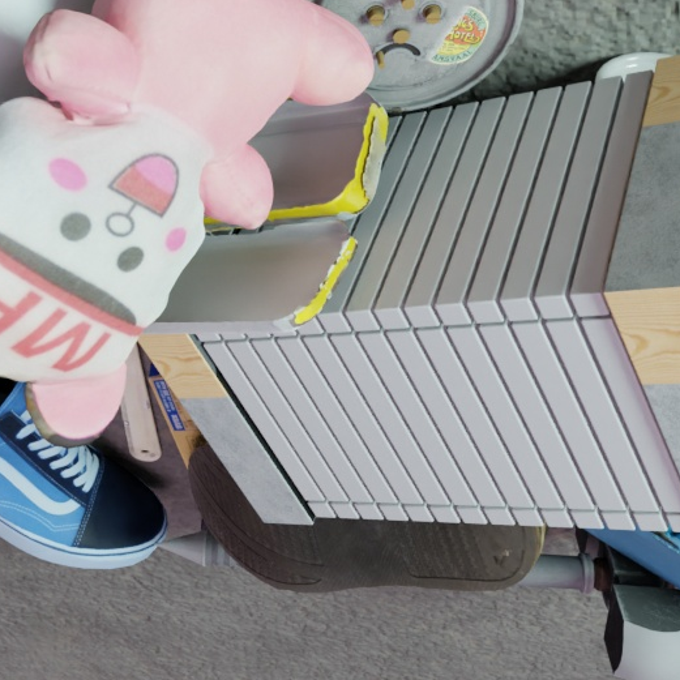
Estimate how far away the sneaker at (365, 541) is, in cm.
69.0
